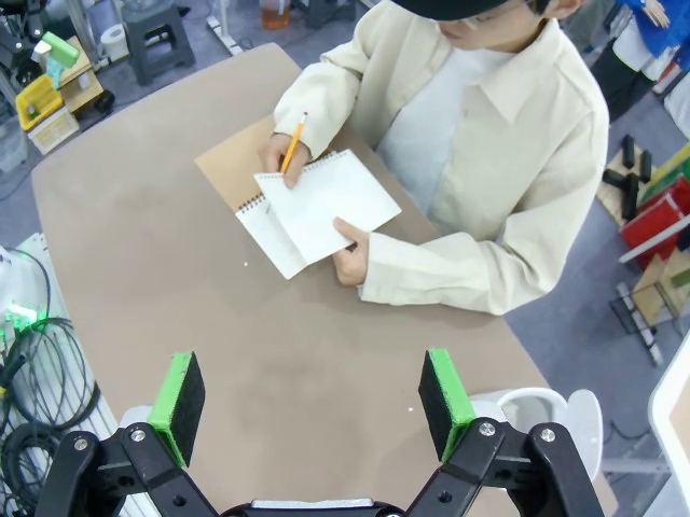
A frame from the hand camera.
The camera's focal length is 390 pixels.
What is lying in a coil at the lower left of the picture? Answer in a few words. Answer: Black cables
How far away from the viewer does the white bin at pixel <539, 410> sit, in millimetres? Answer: 472
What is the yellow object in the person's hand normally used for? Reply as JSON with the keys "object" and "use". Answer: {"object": "pencil", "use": "writing or drawing"}
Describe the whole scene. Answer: A person in a cream shirt and a dark cap is at a brown table, holding open a notepad in what looks like a workshop or lab. A black gripper with green-edged jaws reaches in from the bottom of the view. Around the table are cables, a dark stool, assorted containers and other people in the background.
